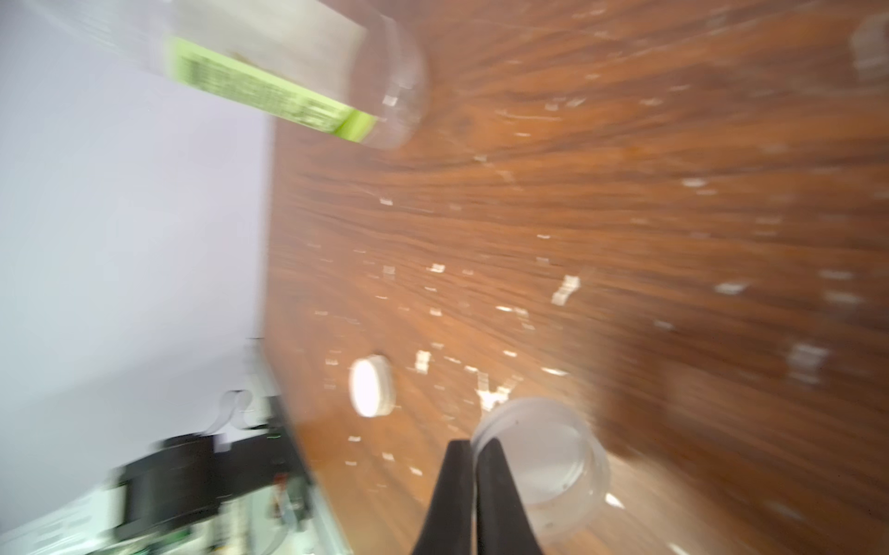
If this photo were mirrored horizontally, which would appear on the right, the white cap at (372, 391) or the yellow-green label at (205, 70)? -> The yellow-green label
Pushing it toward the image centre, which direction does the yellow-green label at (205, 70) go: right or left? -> Right
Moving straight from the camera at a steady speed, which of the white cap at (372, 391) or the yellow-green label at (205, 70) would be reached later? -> The white cap
